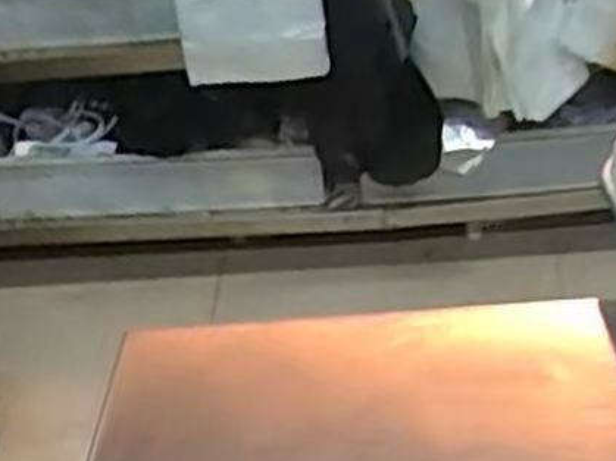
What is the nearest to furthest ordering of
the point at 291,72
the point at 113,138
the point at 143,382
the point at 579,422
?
the point at 579,422 → the point at 143,382 → the point at 291,72 → the point at 113,138

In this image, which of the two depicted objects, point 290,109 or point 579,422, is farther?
point 290,109

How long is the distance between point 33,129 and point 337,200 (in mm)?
539

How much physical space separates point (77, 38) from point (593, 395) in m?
1.404

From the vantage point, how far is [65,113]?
6.465 feet

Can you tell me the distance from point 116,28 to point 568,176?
761 millimetres

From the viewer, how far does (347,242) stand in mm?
1988

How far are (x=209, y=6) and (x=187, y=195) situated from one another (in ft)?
1.373

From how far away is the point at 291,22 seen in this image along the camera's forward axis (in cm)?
164.1

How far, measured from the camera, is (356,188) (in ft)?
6.236

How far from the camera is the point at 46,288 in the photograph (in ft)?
7.146

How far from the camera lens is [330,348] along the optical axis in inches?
23.50

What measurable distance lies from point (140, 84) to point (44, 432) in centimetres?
57.2

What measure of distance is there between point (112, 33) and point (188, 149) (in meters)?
0.256

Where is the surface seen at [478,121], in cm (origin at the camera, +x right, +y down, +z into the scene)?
(26.3, -16.9, 174.3)

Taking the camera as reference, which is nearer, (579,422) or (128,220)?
(579,422)

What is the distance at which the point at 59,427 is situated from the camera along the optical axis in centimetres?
183.4

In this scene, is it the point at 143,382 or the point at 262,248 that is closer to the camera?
the point at 143,382

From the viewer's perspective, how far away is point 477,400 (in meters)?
0.558

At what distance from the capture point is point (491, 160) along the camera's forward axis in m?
1.810

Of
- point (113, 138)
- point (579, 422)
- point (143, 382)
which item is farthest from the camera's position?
point (113, 138)

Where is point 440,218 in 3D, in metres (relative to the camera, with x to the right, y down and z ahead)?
(0.227, -0.022, 1.943)

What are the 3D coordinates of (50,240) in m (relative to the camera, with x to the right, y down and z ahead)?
(-0.451, 0.017, 2.045)
